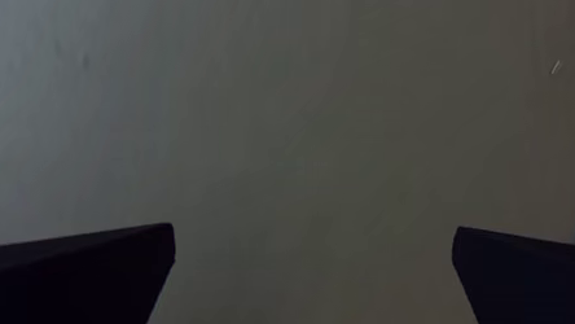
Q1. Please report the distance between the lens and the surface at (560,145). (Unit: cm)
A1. 48.9 cm

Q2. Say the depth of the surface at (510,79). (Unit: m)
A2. 0.484 m

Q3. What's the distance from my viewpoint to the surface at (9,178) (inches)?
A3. 21.4 in

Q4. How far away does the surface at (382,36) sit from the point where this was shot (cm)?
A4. 48.8 cm

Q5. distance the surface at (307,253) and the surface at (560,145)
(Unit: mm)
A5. 346 mm

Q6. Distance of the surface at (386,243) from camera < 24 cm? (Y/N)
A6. N

